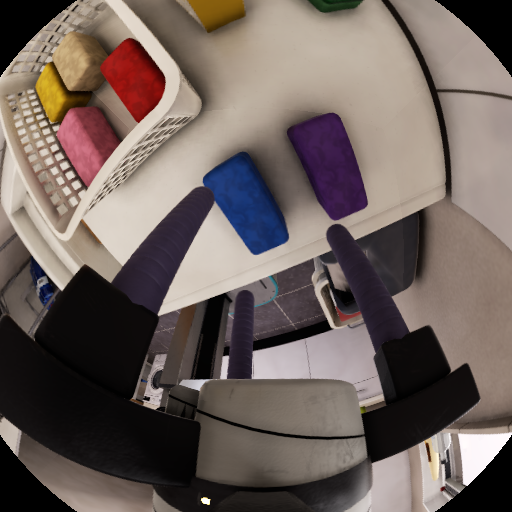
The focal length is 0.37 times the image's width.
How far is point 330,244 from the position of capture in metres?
0.118

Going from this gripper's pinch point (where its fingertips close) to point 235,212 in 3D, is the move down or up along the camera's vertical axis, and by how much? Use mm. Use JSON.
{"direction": "up", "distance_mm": 35}

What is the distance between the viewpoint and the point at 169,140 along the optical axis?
188 mm

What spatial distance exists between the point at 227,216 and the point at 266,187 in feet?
0.188

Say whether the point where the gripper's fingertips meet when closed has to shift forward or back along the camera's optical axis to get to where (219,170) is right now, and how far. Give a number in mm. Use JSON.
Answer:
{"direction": "forward", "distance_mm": 21}

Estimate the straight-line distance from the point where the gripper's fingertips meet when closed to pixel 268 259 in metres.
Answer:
0.158

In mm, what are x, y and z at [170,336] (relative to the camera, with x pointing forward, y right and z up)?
(2015, -1056, -994)

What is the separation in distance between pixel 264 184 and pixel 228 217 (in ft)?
0.183

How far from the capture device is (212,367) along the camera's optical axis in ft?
2.385

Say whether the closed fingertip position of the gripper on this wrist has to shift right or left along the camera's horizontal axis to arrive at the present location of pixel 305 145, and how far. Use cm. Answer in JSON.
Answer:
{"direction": "right", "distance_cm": 4.0}

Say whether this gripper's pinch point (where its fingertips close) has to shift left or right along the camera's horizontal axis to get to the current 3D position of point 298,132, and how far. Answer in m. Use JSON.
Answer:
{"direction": "right", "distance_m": 0.033}

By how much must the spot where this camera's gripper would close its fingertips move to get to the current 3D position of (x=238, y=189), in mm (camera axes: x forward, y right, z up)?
(31, -21, 55)

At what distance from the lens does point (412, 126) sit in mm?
153

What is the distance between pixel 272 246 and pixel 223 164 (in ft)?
0.337

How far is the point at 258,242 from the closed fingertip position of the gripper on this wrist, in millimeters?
67

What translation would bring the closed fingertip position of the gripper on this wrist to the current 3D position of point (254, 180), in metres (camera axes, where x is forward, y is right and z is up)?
(0.027, -0.006, 0.062)

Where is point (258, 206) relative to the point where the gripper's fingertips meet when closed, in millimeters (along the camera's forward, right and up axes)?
(41, -2, 40)

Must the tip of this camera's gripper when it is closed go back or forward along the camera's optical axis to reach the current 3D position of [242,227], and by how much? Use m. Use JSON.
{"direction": "forward", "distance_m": 0.056}

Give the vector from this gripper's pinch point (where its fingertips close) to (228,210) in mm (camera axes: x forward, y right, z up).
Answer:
(44, -33, 37)

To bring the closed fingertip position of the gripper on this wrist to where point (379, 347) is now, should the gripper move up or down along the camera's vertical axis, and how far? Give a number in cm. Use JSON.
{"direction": "down", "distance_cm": 4.4}
